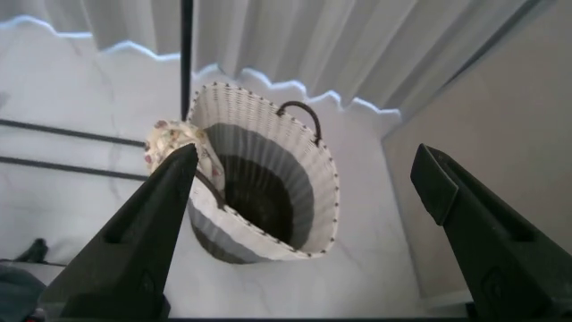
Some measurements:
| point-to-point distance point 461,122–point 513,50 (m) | 0.28 |
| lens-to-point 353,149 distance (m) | 1.38 |
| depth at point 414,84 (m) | 1.47 |
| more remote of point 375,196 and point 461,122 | point 375,196 |
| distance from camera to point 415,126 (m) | 1.31 |
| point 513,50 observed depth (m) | 0.97 |
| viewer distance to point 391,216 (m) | 1.26 |
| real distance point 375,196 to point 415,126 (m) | 0.37 |
